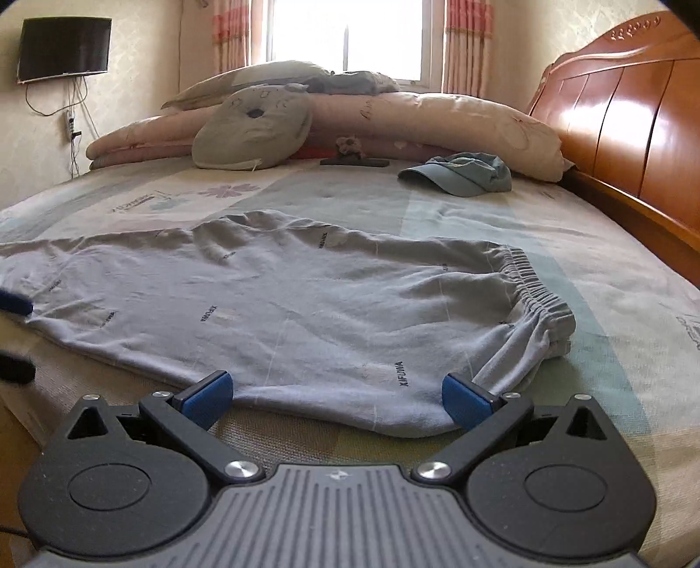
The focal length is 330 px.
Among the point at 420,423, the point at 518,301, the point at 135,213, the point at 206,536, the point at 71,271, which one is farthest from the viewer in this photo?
the point at 135,213

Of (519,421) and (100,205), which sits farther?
(100,205)

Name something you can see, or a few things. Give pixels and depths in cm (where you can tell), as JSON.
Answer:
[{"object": "wooden headboard", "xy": [634, 122]}, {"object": "bed", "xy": [590, 244], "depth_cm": 35.4}]

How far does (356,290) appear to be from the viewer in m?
0.23

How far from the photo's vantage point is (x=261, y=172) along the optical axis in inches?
25.86

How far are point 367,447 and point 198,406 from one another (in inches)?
2.80

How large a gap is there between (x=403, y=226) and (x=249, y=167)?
0.48 m

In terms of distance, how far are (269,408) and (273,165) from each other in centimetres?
68.4

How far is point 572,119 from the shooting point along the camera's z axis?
0.79 meters

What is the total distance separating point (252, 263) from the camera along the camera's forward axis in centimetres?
26.2

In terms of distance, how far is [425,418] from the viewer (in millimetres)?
134

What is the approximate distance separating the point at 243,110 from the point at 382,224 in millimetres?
680

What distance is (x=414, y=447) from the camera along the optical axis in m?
0.13

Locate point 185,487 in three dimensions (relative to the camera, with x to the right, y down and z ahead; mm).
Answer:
(-28, 34, 47)

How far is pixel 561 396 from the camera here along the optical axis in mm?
138

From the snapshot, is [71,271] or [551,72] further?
[551,72]

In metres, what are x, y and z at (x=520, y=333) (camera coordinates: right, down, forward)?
(0.099, 0.018, 0.158)

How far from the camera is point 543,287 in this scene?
7.32 inches
